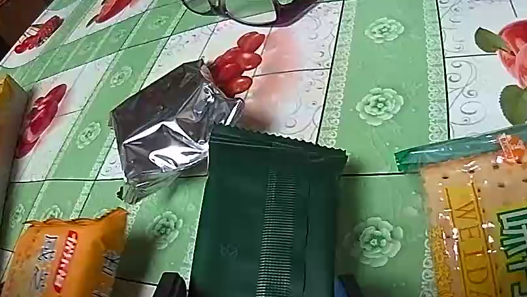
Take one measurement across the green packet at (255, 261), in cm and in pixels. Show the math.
Actual span: about 4.3 cm
Edge pixels: (192, 257), (336, 267)
Span in the image = sqrt((336 - 192)^2 + (267 - 257)^2) = 144 px
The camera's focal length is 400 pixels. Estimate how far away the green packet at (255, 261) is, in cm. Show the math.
Distance from the camera = focal length * actual span / span in the image = 400 * 4.3 / 144 = 11.9 cm
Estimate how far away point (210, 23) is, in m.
0.292
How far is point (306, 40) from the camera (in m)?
0.231
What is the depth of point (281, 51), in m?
0.236
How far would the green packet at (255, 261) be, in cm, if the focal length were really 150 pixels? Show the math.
Distance from the camera = focal length * actual span / span in the image = 150 * 4.3 / 144 = 4.5 cm
